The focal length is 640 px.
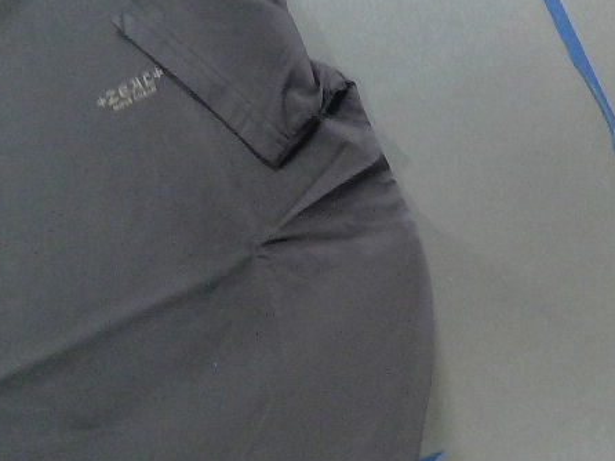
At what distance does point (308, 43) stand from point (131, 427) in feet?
0.93

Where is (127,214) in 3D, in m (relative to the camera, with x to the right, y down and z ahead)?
(-0.120, -0.010, 0.440)

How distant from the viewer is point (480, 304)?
396 millimetres

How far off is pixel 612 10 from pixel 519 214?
0.15m

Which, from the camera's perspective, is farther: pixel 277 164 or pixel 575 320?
pixel 277 164

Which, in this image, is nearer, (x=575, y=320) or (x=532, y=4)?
(x=575, y=320)

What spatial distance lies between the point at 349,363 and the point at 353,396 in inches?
0.79

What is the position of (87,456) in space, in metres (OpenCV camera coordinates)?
(-0.139, 0.143, 0.411)

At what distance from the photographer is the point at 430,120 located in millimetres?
426

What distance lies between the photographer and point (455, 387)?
391 millimetres

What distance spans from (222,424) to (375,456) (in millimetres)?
96

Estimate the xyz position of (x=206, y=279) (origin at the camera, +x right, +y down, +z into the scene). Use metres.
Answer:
(-0.065, 0.032, 0.414)

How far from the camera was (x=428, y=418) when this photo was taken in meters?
0.39

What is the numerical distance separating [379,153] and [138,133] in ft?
0.55

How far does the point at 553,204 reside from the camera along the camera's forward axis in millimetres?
397

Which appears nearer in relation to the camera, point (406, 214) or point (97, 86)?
point (406, 214)

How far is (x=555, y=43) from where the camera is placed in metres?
0.42

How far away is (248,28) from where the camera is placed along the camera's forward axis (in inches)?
17.32

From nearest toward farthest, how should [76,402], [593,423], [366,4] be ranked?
1. [593,423]
2. [76,402]
3. [366,4]

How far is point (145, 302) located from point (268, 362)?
9.0cm

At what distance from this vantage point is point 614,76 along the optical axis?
1.312 feet

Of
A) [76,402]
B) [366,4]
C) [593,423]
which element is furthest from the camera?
[366,4]

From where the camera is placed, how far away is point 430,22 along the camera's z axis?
1.444 ft
